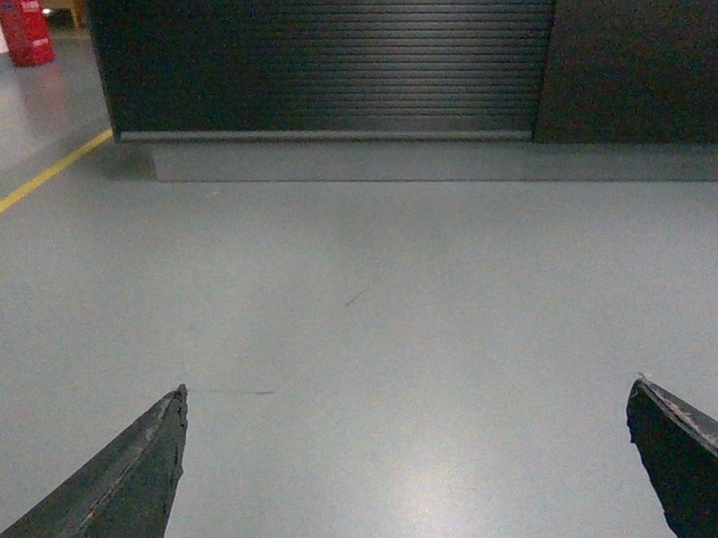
[request] Give me the depth of the point at (178,469). Give it in centimeters. Reply in plain English.
[reply] In camera coordinates, the point at (178,469) has a depth of 10 cm.
[request] How far off is the point at (571,46) from the point at (178,469)? Give it in centimeters. Reply in plain English.
[reply] Straight-line distance, the point at (178,469) to the point at (571,46): 171 cm.
[request] Under 300 cm from the camera, the point at (113,111)? Return a boolean.
[reply] True
[request] How far back from the lens is the point at (537,99)? Give it in centimeters. Reply in plain English.
[reply] The range from the camera to the point at (537,99) is 164 cm.
